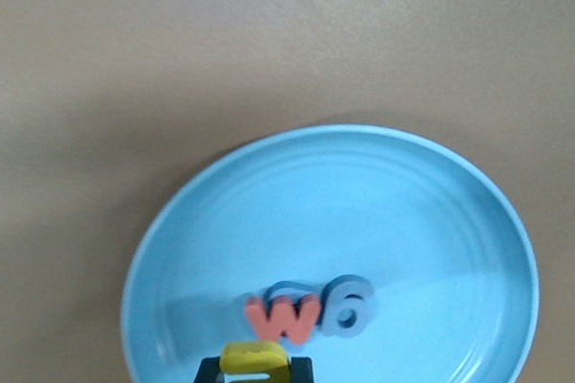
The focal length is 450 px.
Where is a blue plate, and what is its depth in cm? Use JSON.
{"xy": [310, 205], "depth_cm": 21.1}
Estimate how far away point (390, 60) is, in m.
0.196
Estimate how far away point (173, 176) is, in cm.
20.6
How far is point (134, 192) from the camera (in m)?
0.207
